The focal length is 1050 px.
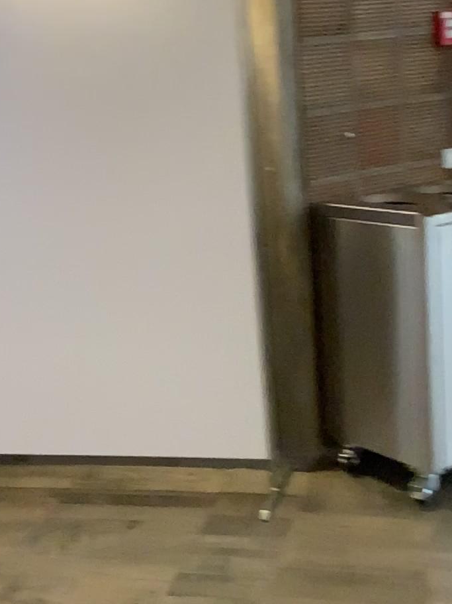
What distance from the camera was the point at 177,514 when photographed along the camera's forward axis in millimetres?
3682

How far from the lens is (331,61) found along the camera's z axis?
3833 mm

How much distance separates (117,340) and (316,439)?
0.87 m

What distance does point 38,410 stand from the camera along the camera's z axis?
397 centimetres

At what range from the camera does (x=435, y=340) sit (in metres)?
3.47

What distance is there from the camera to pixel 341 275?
3875mm

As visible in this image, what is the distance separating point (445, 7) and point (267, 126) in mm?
995

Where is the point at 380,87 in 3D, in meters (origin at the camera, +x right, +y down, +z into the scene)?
(0.59, -0.82, 3.99)

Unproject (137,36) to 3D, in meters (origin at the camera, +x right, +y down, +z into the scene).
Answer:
(-0.30, -0.89, 3.53)

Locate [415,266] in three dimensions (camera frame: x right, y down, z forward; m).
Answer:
(0.61, -0.12, 3.39)

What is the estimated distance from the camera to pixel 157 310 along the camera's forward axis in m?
3.74

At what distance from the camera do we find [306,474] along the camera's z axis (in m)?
3.95

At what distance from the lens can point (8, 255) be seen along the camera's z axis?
383cm

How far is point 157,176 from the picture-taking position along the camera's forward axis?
11.9 ft
